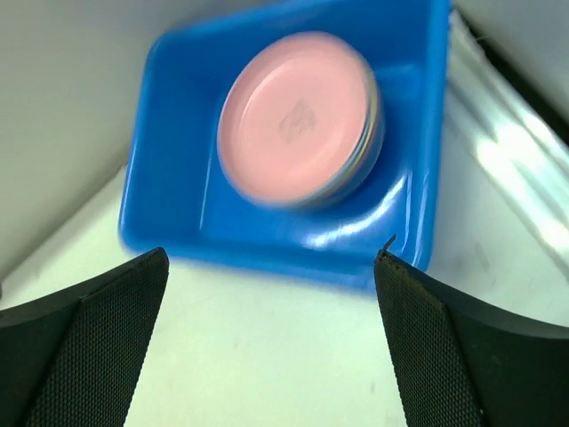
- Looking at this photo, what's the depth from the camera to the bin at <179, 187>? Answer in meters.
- Approx. 0.527 m
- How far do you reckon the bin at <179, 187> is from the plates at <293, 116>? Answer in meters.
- Approx. 0.214 m
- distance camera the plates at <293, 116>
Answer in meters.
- Approx. 0.424 m
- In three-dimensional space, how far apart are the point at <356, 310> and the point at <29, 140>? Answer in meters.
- Approx. 0.561 m
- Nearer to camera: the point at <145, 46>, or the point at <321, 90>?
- The point at <321, 90>
